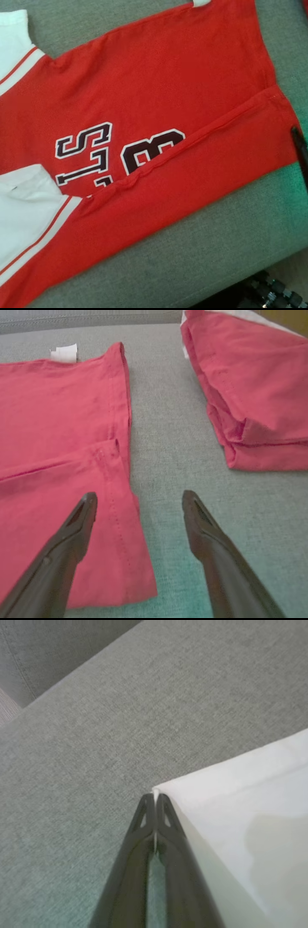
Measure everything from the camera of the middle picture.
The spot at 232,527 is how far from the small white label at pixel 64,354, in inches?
Around 9.7 inches.

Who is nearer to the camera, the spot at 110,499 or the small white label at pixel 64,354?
The spot at 110,499 is nearer.

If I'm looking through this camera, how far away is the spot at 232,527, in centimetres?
Roughly 14.0 centimetres.

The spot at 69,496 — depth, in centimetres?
It's 13.3 centimetres away.

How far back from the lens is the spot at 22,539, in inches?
Around 4.6 inches.

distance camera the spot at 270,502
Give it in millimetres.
Looks like 154 millimetres.

